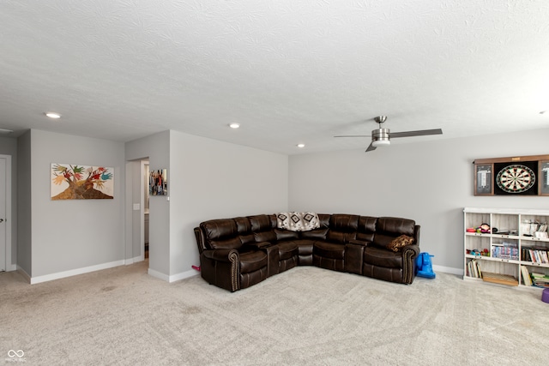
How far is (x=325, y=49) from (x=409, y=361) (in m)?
2.62

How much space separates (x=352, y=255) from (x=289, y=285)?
131 centimetres

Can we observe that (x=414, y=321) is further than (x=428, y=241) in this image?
No

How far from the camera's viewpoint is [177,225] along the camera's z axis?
4.24 m

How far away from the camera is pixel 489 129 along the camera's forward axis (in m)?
4.10

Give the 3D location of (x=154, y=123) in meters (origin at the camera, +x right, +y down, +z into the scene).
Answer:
(-1.72, -0.86, 3.71)

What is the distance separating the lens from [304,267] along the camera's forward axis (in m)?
4.94

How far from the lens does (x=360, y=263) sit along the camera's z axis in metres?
4.47

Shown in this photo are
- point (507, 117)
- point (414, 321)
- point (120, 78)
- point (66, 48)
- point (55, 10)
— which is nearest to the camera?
point (55, 10)

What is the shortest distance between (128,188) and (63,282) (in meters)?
1.88

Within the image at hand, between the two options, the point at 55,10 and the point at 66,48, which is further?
the point at 66,48

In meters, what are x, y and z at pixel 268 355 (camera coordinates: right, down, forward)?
(-0.06, 1.53, 2.30)

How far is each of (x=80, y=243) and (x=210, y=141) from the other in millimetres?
2921

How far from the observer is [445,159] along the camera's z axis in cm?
475

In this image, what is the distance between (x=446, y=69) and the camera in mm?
2100

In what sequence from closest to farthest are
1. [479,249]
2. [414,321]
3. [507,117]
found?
[414,321], [507,117], [479,249]

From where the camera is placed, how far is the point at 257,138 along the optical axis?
4.79 m

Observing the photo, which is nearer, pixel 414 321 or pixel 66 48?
pixel 66 48

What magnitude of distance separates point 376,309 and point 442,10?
3080 millimetres

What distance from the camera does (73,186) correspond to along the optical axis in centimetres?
451

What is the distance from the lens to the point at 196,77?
2.23 meters

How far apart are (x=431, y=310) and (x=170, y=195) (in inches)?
156

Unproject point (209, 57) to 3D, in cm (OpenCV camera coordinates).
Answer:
(-47, -92, 189)
